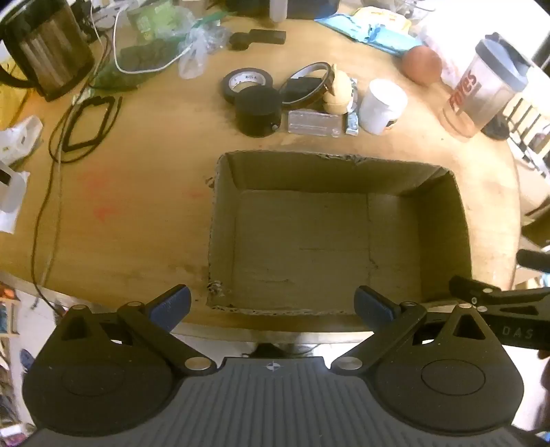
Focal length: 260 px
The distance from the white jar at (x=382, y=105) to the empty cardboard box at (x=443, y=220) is 15 centimeters.
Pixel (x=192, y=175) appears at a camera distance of 29 centimeters.
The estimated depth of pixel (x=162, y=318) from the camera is 10 centimeters.
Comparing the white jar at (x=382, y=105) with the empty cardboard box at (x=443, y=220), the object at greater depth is the white jar.
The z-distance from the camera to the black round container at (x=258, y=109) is 27 centimeters.
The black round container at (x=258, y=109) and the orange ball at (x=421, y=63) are 32 centimeters apart.
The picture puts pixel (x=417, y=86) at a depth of 36 centimeters.
